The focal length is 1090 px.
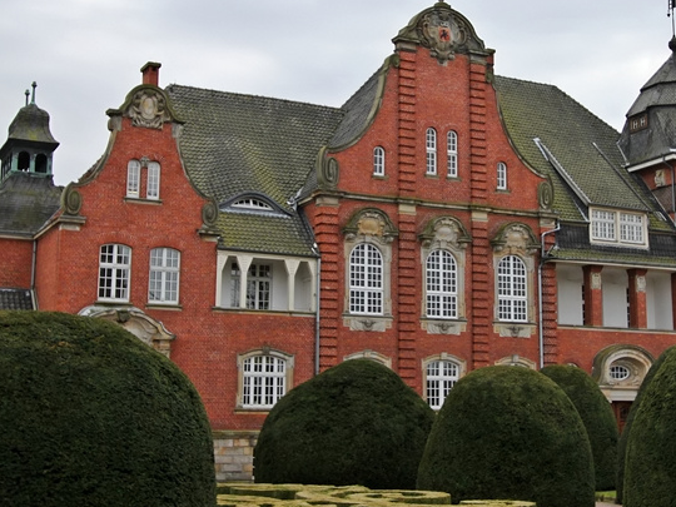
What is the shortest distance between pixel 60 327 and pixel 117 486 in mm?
2434

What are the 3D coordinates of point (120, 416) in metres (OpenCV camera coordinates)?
(-2.84, 2.13, 14.68)

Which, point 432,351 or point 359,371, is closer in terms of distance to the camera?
point 359,371

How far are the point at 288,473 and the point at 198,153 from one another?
59.4 ft

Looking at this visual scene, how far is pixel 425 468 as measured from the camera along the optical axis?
25.6 m

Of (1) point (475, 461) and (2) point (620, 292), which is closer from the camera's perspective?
(1) point (475, 461)

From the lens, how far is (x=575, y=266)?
46.5m

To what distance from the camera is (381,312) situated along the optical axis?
137 feet

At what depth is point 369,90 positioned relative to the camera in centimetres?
4648

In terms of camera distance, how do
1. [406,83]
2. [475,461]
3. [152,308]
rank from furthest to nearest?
1. [406,83]
2. [152,308]
3. [475,461]

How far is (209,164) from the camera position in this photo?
140 ft

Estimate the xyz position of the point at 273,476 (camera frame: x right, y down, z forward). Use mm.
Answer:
(-1633, 5693, 28355)

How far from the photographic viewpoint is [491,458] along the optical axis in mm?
24498

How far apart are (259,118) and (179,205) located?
974 centimetres

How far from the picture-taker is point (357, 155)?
4232cm

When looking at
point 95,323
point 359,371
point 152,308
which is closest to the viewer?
point 95,323

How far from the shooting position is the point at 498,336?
43.4 metres

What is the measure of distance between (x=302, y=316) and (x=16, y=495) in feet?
86.4

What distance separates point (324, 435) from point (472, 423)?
15.2 feet

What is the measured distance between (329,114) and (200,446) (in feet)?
113

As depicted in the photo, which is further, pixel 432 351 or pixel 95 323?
pixel 432 351

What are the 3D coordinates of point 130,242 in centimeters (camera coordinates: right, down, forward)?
(-684, -38, 3690)

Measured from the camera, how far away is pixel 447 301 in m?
43.0
